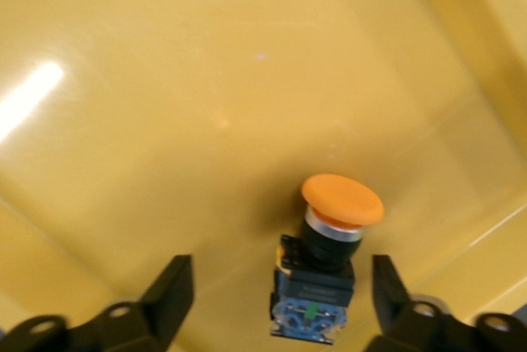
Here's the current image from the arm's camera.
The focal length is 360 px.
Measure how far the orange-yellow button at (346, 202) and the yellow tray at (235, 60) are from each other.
8.2 centimeters

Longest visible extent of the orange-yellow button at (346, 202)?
3.8 centimeters

